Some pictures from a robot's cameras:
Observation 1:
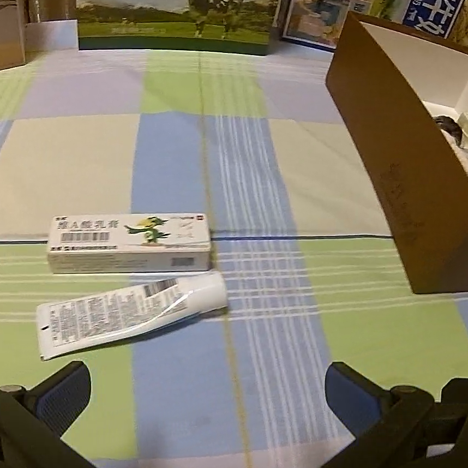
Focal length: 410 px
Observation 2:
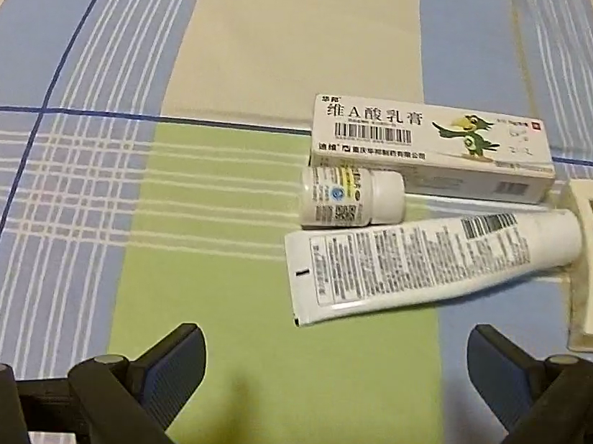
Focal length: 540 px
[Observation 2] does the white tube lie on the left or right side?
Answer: Right
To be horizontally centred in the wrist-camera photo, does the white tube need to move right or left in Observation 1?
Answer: Right
